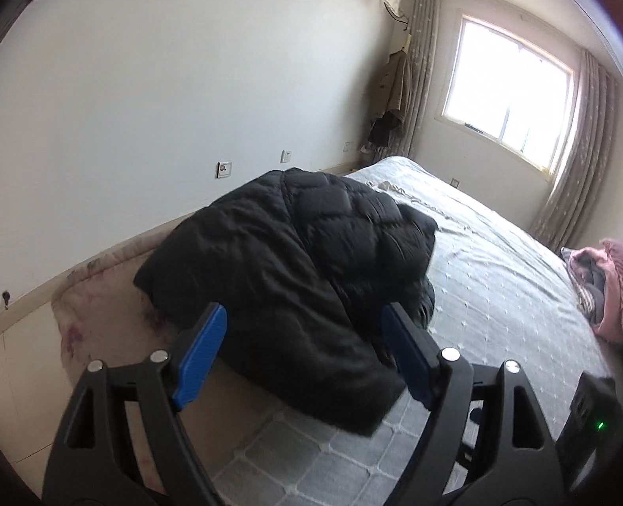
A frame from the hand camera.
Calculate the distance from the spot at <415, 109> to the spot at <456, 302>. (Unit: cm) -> Approximately 220.6 centimetres
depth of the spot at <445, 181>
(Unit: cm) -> Approximately 221.6 centimetres
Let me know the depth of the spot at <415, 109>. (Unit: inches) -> Approximately 75.0 inches
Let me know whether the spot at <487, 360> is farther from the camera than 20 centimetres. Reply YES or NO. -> YES
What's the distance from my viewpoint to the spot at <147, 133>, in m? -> Approximately 0.684 metres
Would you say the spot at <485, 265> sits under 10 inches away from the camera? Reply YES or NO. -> NO
